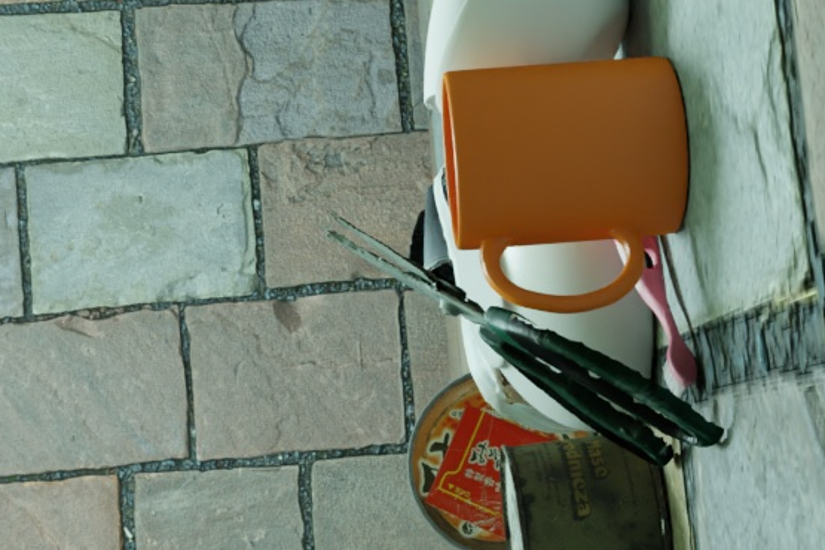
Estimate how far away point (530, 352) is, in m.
0.606
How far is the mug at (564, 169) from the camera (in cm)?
58.5
